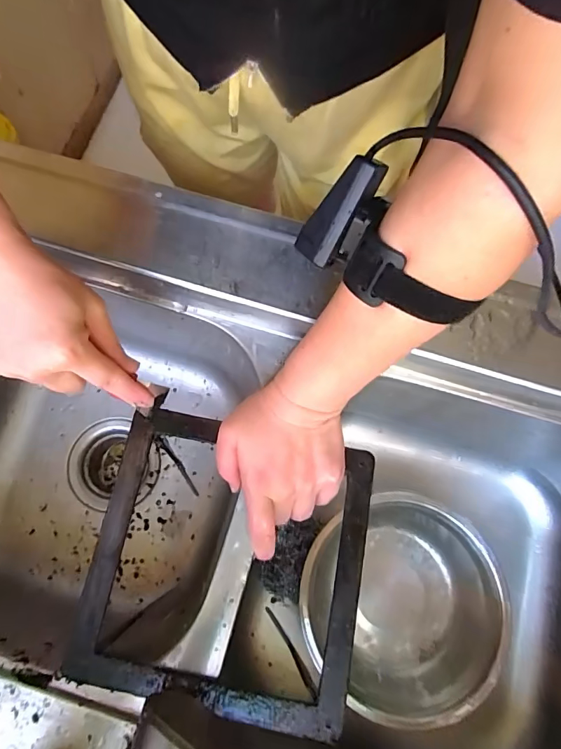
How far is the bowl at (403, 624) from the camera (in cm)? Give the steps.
Opposite edges: (403, 492), (403, 729)
Real size ≈ 25.5 cm
Size in pixels = 729 − 492 = 237 px
Focal length ≈ 420 px
Distance from the camera = focal length × real size ÷ size in pixels = 420 × 25.5 ÷ 237 = 45.2 cm
